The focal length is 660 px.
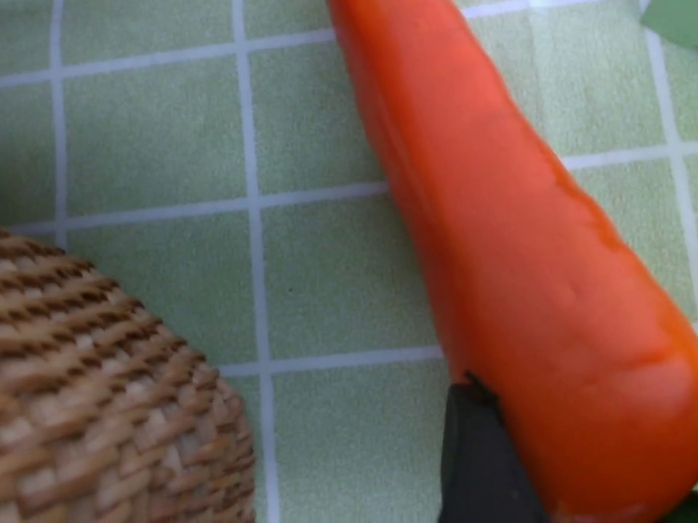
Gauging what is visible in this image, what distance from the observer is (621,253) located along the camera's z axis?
0.100m

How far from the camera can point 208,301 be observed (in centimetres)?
15.0

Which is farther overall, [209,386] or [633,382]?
[209,386]

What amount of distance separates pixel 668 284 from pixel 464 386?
0.193 feet

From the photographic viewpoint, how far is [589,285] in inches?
3.84

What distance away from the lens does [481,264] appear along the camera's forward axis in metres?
0.104

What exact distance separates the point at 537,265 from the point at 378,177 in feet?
0.196

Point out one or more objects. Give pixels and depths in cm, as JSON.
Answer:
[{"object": "red-orange carrot", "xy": [531, 275], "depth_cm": 10.0}]

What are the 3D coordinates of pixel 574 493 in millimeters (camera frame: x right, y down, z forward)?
(32, 33, 95)

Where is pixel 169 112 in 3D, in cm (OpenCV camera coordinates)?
(-4.4, -3.6, 16.0)

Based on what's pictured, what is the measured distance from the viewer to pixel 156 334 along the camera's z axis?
136mm

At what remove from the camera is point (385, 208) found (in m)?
0.151

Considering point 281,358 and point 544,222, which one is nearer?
point 544,222

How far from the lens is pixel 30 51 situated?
0.544 ft

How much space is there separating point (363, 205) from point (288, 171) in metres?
0.020

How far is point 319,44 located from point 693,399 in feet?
0.373

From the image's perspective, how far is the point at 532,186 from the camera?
10.4cm
